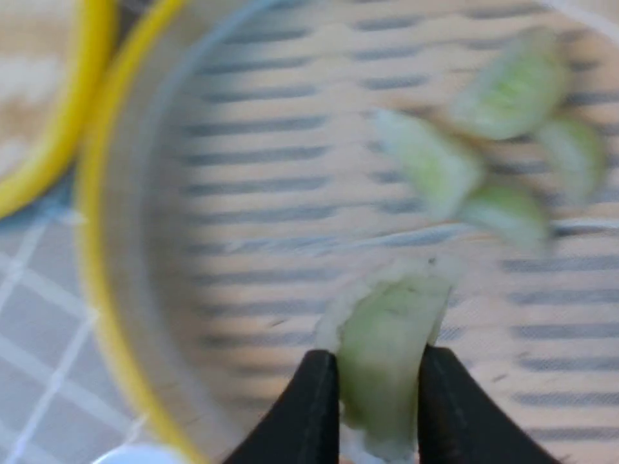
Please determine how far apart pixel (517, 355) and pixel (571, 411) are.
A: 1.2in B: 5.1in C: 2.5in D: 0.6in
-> A: 1.2in
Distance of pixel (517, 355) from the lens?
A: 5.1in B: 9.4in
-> B: 9.4in
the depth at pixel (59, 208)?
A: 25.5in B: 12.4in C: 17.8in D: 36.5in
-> B: 12.4in
